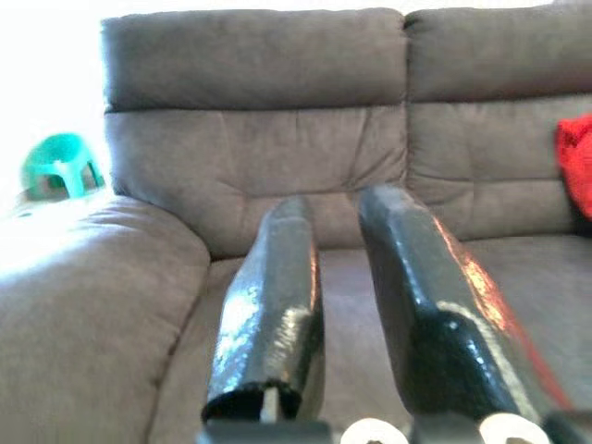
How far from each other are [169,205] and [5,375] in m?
0.46

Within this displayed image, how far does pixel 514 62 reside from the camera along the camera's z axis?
0.82 metres

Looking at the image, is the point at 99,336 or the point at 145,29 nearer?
the point at 99,336

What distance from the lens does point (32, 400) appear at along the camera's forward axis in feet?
1.04

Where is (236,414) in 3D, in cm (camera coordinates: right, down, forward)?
(-1.0, 3.4, 6.1)

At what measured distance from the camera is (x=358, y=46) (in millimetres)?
783

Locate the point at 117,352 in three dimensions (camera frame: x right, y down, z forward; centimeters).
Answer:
(-19.5, 15.4, 40.2)

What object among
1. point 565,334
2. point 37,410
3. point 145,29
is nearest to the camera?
point 37,410

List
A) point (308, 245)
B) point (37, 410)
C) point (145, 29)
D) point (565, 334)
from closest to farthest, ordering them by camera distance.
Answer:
point (308, 245) < point (37, 410) < point (565, 334) < point (145, 29)

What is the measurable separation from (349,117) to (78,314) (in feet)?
2.06

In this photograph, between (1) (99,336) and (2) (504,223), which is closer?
(1) (99,336)

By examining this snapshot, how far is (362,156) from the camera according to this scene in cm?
80.8

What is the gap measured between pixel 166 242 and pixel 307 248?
63.8 centimetres

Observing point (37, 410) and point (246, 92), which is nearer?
point (37, 410)

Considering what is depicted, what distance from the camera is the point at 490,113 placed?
83.9 cm

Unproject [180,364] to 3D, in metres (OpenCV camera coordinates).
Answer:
(-0.150, 0.199, 0.480)

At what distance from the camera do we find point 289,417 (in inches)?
2.37

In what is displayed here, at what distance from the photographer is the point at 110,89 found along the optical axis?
0.78 metres

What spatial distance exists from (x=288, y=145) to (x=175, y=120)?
0.24 metres

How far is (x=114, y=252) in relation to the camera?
54.9 centimetres

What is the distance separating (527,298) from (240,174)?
1.844 feet

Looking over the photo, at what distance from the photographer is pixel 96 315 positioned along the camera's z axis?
16.75 inches

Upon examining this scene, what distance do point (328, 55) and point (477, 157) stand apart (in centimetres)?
40.1
